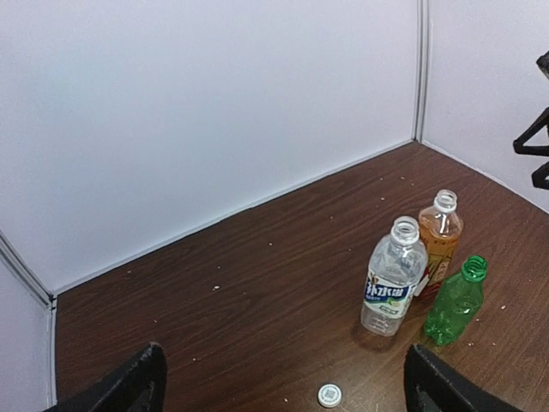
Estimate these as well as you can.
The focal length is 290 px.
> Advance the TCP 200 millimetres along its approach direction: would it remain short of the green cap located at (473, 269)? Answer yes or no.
no
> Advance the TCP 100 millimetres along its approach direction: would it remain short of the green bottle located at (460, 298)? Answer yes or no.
yes
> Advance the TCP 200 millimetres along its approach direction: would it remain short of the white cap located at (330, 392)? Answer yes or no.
no
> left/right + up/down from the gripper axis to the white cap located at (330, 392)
Aligning the claw with the white cap located at (330, 392) in the tool frame takes 0.061 metres to the right and 0.255 metres down.
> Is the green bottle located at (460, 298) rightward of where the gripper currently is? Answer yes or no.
yes
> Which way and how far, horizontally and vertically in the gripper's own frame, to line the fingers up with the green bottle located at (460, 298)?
Shift 0.212 metres to the right and 0.125 metres down.
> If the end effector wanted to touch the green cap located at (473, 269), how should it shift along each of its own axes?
Using the gripper's own axes, the move from the fingertips to the green cap located at (473, 269) is 0.217 metres to the right, 0.085 metres down and 0.166 metres forward.
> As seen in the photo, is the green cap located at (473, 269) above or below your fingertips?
The green cap located at (473, 269) appears above the fingertips in the photo.
